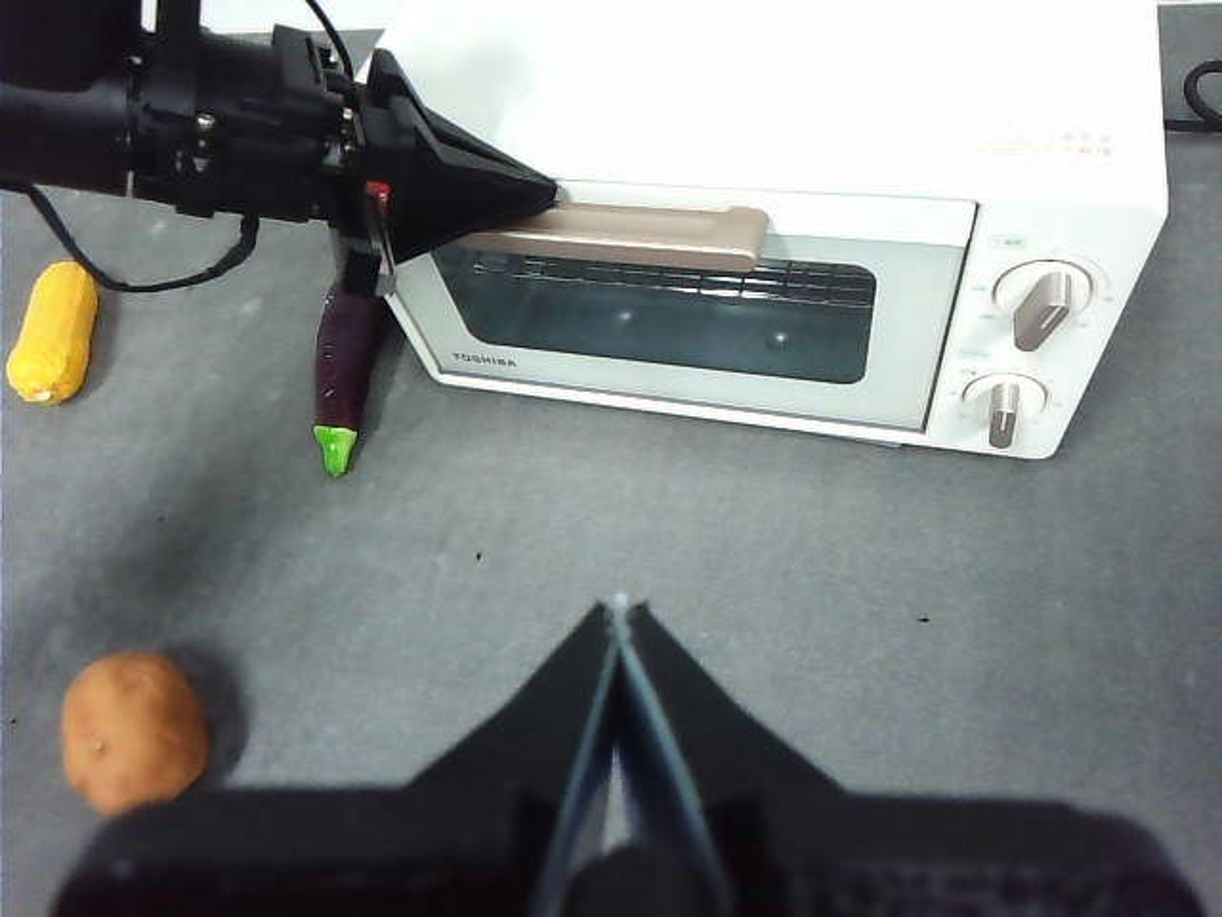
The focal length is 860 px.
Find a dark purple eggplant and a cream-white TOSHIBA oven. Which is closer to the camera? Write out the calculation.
Dark purple eggplant: pixel (354, 319), depth ~ 56.9 cm
Cream-white TOSHIBA oven: pixel (867, 220), depth ~ 34.8 cm
Depths: 34.8 < 56.9
Closer: cream-white TOSHIBA oven
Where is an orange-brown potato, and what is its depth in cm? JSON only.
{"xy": [134, 715], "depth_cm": 42.2}
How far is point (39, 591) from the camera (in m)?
0.532
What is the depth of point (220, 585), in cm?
51.5
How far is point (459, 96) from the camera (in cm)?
40.4
